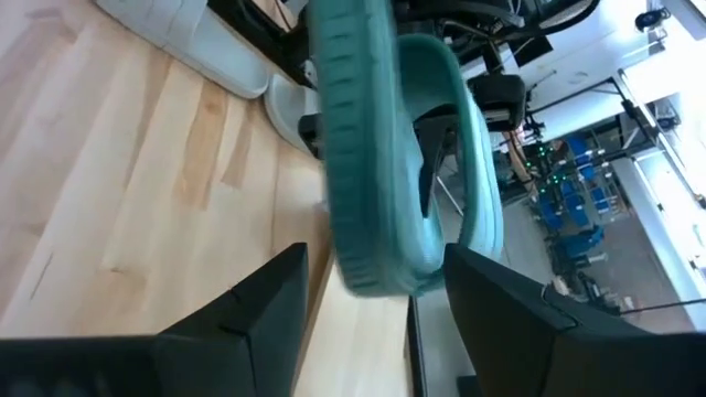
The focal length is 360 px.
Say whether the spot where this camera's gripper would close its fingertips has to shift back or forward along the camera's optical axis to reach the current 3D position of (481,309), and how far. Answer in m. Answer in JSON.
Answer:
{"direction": "back", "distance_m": 0.027}

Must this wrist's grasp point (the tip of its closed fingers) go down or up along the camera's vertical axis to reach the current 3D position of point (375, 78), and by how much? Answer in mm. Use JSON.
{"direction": "up", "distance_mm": 58}

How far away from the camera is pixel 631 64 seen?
4.609 meters

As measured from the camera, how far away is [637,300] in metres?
4.198

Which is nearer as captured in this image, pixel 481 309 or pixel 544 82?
pixel 481 309

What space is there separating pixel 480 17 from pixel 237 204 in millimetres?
340

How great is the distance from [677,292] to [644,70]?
2.678 metres

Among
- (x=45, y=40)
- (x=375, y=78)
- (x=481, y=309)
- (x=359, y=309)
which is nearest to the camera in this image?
(x=481, y=309)

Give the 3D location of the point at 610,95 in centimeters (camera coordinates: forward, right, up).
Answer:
(364.0, 265.4, 102.4)

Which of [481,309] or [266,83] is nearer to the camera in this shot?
[481,309]

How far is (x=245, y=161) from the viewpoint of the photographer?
1.631 feet

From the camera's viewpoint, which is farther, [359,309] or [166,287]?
[359,309]

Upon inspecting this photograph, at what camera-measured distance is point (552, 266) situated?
4950 millimetres

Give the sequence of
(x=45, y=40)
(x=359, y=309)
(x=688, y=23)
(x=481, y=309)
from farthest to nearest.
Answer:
(x=688, y=23) > (x=359, y=309) > (x=45, y=40) > (x=481, y=309)

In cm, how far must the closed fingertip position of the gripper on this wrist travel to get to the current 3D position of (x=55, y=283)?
30.4

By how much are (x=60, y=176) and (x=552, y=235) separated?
5.534 meters

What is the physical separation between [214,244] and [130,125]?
0.155 m

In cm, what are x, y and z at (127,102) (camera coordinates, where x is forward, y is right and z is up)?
(38.5, -24.1, 10.1)

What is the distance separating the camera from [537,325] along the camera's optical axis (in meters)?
0.062

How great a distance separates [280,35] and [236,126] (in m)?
0.226

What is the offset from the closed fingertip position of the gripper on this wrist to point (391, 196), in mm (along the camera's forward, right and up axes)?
(22, 4, 18)

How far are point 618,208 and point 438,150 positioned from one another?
541.5cm

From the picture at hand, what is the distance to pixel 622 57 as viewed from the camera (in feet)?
15.096

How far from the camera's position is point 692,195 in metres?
4.058

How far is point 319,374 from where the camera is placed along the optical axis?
0.411 meters

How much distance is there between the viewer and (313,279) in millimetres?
525

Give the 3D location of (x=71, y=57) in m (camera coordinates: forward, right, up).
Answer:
(0.352, -0.277, 0.136)
